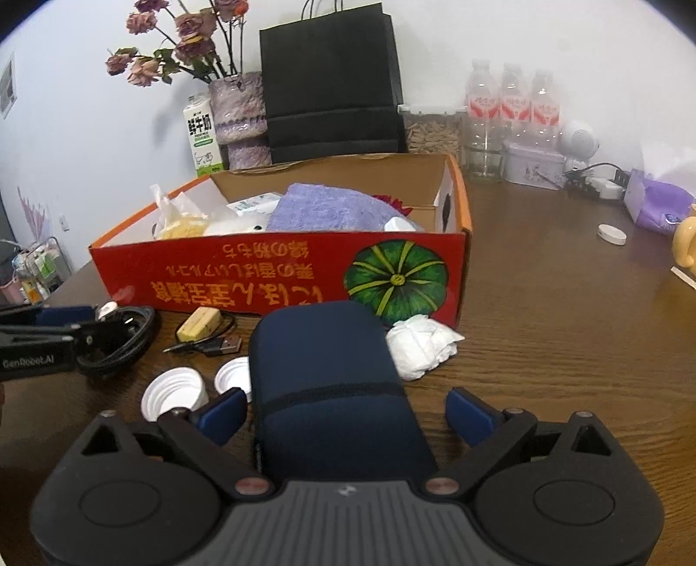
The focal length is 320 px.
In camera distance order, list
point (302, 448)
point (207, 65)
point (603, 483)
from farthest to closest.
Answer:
1. point (207, 65)
2. point (302, 448)
3. point (603, 483)

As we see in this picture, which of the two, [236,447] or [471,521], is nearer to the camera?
[471,521]

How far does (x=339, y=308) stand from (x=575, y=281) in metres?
0.213

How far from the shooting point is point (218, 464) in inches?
2.44

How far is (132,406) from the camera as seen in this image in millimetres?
174

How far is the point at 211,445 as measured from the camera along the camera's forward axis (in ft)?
0.229

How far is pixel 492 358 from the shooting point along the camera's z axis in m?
0.181

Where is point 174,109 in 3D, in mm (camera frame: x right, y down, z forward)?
(-480, -564, 662)

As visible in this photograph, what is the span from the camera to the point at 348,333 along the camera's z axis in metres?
0.158

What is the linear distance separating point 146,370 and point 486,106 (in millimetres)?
625

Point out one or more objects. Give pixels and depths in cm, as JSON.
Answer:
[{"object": "crumpled tissue", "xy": [422, 344], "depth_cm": 16.7}, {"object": "dark blue zip pouch", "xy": [331, 383], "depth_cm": 12.3}, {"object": "box", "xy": [283, 279], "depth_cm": 19.8}]

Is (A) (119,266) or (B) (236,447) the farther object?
(A) (119,266)

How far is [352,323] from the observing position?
16.6 cm

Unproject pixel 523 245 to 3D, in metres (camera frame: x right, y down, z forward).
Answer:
(0.176, -0.070, 0.288)

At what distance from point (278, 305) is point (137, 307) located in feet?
0.486

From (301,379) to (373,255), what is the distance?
0.080 m

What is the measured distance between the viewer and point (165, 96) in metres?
0.639

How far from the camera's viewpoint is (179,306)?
0.244 meters
